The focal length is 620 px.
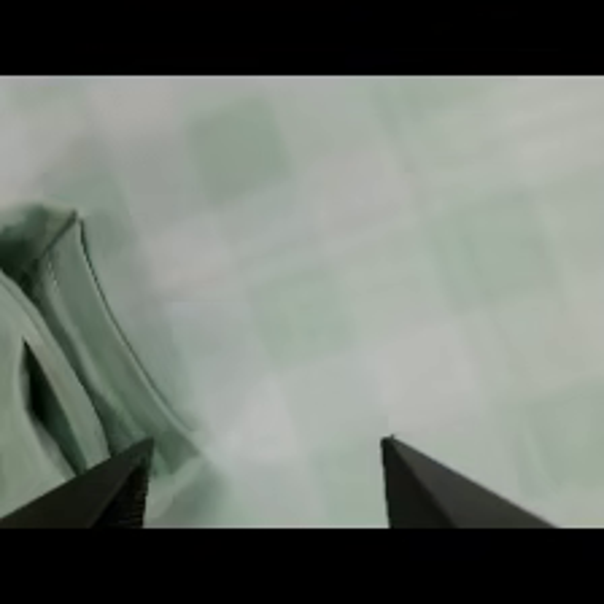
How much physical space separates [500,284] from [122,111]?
0.595 ft

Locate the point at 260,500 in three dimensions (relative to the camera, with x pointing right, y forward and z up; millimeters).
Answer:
(-1, 281, -74)

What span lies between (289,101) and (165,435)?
0.523 feet

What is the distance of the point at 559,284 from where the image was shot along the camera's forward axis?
9.10 inches

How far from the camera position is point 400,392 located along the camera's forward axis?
0.254m

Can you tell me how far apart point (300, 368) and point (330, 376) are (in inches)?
0.53

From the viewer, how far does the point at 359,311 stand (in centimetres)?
25.7

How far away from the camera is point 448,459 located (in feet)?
0.819

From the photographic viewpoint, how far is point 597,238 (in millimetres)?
226

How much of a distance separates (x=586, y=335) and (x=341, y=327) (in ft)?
0.302

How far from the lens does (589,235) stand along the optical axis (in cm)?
22.7

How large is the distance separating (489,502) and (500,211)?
132mm

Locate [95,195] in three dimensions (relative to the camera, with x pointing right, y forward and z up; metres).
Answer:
(-0.078, 0.291, 0.067)

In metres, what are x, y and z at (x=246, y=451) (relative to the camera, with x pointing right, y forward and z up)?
(-0.007, 0.281, -0.052)

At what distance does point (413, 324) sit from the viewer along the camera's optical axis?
25.0cm

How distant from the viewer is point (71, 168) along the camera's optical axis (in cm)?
29.3

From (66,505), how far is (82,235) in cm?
17.8

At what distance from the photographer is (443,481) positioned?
15.8 cm
